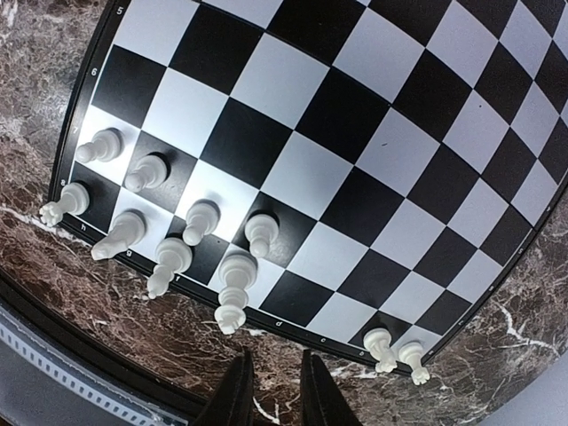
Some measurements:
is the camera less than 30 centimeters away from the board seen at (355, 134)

Yes.

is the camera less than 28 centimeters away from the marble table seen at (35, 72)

Yes.

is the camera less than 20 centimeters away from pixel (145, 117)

Yes.

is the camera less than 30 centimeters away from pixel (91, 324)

Yes.

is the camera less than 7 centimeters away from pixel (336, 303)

No.

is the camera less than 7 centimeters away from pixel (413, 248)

No.

